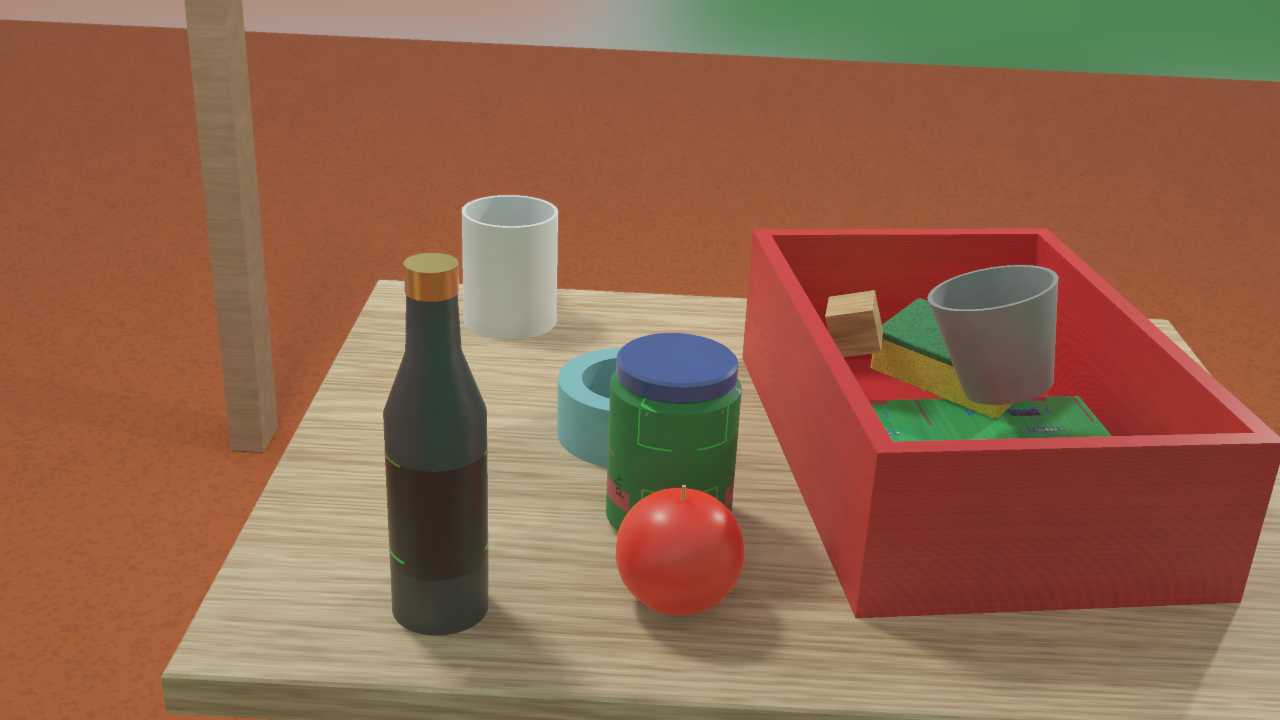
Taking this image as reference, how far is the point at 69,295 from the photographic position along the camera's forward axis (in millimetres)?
3020

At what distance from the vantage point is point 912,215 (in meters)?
3.742

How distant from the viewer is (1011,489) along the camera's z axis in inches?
32.61

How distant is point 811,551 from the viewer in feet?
3.030

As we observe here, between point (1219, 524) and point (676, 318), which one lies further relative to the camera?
point (676, 318)

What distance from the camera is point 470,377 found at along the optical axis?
30.66 inches

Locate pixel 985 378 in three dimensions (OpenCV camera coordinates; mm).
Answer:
(239, 13, 939)

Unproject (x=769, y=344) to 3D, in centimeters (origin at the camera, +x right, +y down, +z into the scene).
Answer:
(10.4, -1.2, 108.8)

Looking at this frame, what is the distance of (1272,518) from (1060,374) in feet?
0.672

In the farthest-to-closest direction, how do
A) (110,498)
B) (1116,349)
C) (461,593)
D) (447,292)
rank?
(110,498) → (1116,349) → (461,593) → (447,292)

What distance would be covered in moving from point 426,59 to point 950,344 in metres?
4.449

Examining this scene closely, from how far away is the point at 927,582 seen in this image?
0.852m

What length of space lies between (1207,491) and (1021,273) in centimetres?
20.8

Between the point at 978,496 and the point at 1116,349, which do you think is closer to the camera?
the point at 978,496

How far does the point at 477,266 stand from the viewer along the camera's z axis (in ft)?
3.902

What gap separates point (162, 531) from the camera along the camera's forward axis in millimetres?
2192

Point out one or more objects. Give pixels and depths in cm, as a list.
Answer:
- bottle (436,463): 77.2 cm
- cube (855,323): 101.0 cm

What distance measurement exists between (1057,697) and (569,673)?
0.286m
